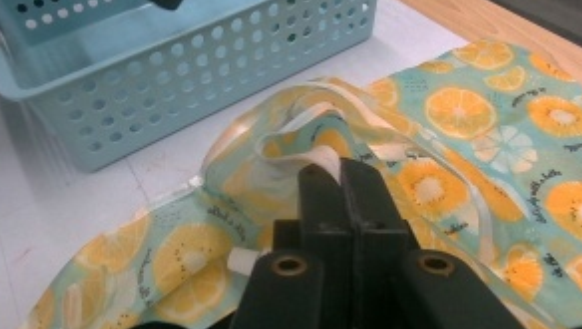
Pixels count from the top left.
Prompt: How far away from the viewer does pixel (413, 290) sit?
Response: Somewhere near 2.6 inches.

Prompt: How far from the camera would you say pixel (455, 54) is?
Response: Roughly 13.9 inches from the viewpoint.

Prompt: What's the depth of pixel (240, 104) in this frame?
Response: It's 13.5 inches away.

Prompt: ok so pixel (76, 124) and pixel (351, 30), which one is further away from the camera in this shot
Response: The more distant is pixel (351, 30).

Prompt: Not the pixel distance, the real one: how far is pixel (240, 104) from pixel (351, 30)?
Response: approx 4.5 inches

